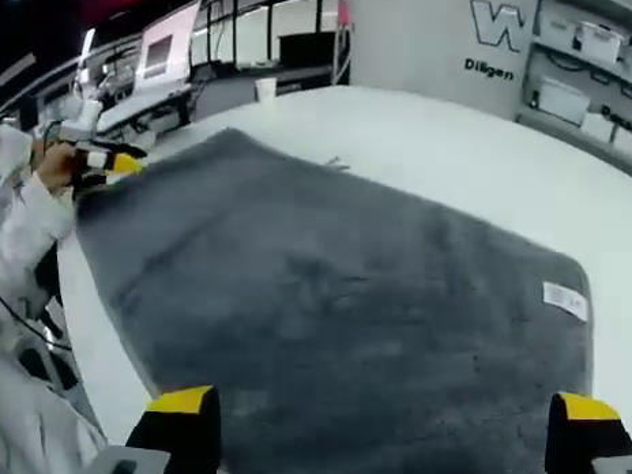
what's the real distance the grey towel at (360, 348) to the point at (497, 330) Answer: Just about 10.6 centimeters.
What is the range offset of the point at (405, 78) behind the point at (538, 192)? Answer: Roughly 210.0 centimeters.
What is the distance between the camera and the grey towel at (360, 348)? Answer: I'd estimate 18.2 centimeters.
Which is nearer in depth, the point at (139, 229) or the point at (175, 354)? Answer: The point at (175, 354) is closer.
